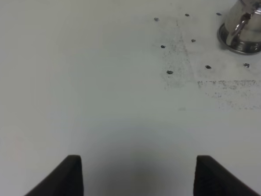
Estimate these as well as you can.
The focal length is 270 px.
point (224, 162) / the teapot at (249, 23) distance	22.7 centimetres
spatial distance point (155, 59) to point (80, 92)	14.7 centimetres
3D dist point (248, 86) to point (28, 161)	36.3 centimetres
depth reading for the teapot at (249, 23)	43.6 centimetres
